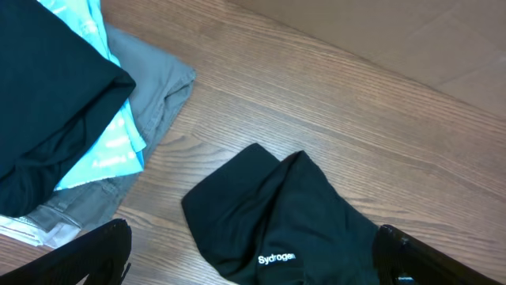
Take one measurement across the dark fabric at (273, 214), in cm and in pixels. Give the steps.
Actual span ≈ 28.3 cm
Edge pixels: (184, 214), (360, 214)
Apparent span = 360 - 184 = 176 px
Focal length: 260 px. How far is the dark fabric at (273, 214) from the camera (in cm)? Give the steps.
Depth = focal length × actual span / apparent span = 260 × 28.3 / 176 = 41.8 cm
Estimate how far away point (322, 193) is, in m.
0.42
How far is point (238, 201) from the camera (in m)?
0.38
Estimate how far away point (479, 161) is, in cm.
50.9
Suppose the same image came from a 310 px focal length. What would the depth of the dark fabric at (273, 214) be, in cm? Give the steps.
Depth = focal length × actual span / apparent span = 310 × 28.3 / 176 = 49.8 cm
